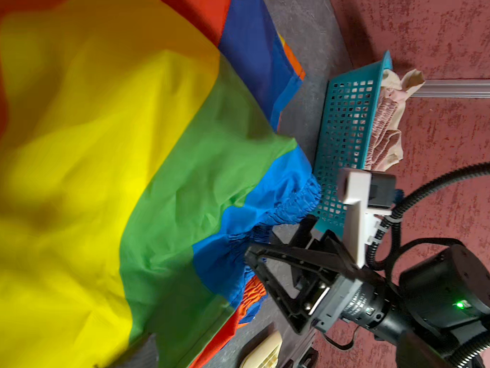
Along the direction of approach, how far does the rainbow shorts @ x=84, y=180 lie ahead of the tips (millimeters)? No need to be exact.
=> 44
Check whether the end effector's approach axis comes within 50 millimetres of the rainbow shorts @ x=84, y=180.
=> nope
